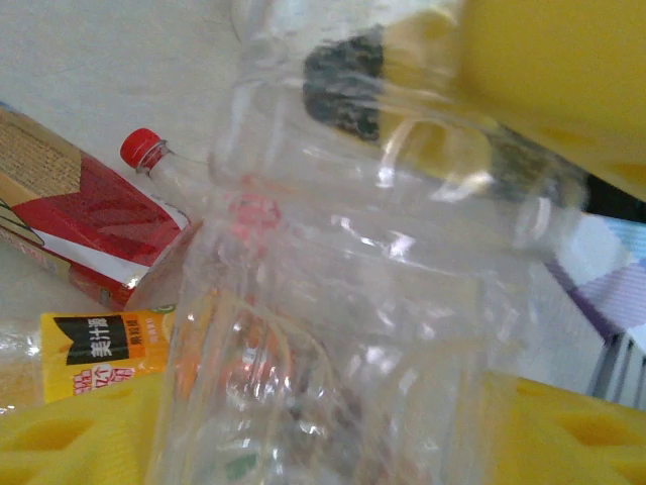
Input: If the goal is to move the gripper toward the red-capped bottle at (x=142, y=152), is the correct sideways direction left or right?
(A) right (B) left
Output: B
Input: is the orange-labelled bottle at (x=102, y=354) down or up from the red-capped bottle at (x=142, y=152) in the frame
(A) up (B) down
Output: B
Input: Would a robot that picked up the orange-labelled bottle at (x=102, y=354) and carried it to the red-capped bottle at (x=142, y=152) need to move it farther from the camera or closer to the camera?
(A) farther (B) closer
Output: A
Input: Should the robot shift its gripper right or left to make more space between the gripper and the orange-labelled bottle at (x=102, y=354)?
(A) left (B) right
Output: B
